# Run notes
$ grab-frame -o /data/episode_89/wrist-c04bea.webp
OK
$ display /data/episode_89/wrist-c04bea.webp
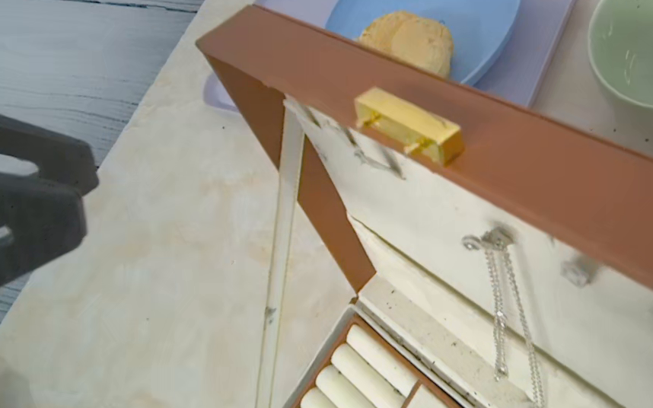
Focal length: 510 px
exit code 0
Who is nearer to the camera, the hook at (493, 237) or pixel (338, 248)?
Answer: The hook at (493, 237)
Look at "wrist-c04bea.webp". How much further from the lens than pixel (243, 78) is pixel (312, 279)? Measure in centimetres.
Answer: 21 cm
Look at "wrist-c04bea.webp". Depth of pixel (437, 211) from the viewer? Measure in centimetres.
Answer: 18 cm
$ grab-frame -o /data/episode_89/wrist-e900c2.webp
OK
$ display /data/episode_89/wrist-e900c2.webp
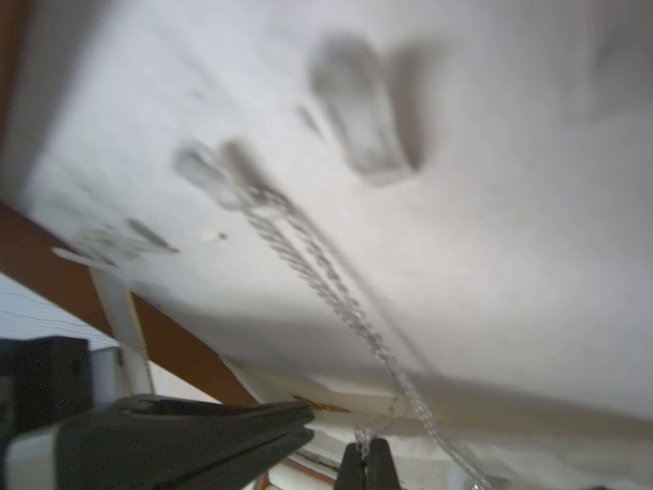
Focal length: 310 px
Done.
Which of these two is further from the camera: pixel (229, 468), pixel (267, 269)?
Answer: Pixel (229, 468)
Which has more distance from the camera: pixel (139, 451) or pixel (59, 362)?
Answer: Pixel (59, 362)
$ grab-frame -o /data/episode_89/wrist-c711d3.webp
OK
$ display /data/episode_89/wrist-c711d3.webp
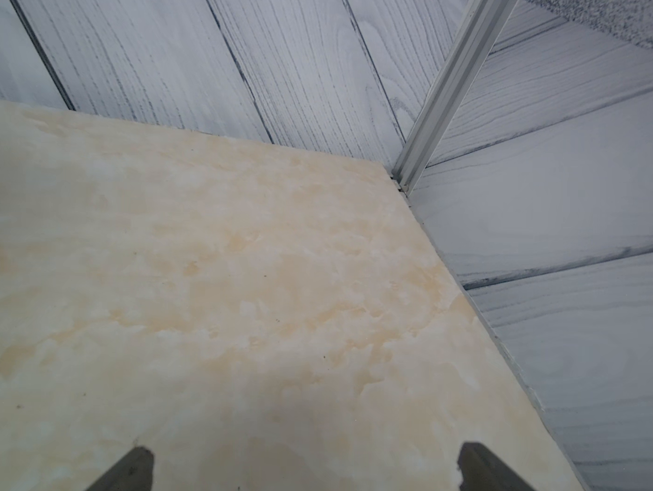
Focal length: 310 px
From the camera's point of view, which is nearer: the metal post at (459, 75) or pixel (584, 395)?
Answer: Pixel (584, 395)
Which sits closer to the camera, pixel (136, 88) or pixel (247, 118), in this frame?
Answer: Pixel (136, 88)
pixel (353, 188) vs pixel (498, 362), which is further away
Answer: Pixel (353, 188)
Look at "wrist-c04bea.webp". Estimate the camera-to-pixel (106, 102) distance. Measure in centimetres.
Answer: 72 cm
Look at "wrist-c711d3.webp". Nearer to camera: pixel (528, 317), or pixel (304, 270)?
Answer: Pixel (304, 270)
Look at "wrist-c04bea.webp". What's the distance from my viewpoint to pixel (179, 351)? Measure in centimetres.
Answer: 47 cm
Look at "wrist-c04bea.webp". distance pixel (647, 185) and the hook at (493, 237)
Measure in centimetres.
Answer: 6 cm
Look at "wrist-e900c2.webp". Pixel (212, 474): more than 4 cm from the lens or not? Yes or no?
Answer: Yes
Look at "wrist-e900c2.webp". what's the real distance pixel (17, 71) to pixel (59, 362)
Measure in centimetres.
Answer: 10 cm
